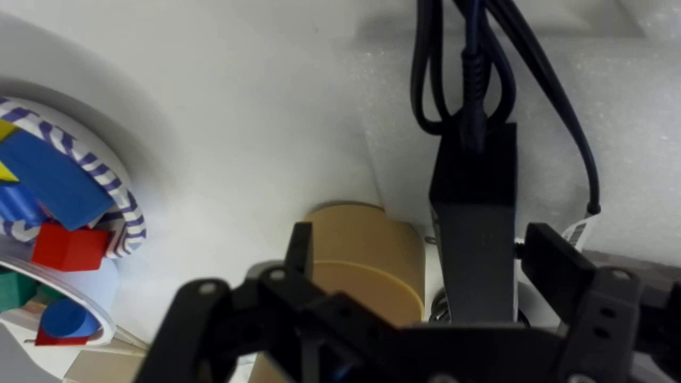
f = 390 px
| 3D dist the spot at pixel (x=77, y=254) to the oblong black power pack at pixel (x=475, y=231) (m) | 0.263 |
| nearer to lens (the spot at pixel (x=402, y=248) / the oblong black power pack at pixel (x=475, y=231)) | oblong black power pack at pixel (x=475, y=231) |
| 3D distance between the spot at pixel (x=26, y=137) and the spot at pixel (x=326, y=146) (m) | 0.162 |
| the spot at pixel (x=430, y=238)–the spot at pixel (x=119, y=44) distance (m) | 0.196 |
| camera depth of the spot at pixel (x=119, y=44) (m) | 0.191 |
